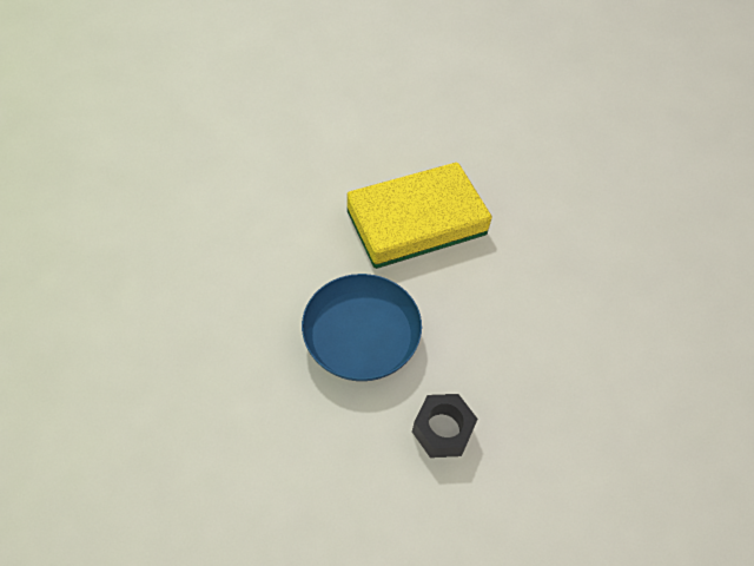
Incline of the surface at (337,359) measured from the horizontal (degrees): 0
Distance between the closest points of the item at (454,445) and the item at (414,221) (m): 0.12
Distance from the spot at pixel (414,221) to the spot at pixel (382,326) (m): 0.09
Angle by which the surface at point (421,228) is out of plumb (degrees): 90
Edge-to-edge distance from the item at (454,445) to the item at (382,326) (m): 0.03
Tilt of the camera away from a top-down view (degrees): 33
